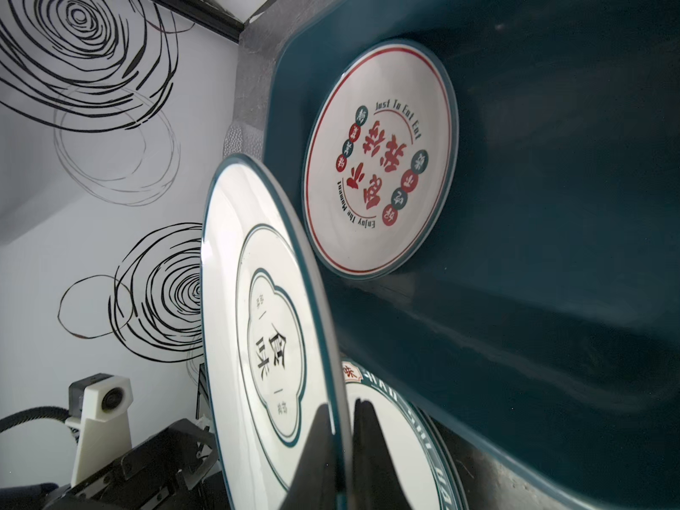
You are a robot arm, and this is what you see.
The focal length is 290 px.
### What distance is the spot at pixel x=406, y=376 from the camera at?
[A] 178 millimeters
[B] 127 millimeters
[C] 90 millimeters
A

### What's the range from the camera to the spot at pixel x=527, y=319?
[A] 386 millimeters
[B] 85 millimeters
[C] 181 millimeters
C

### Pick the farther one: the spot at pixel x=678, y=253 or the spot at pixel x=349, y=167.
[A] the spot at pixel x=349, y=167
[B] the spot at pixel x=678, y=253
A

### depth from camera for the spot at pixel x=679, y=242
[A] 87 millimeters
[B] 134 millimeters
B

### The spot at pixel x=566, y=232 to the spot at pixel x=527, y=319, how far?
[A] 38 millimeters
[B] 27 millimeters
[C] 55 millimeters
C

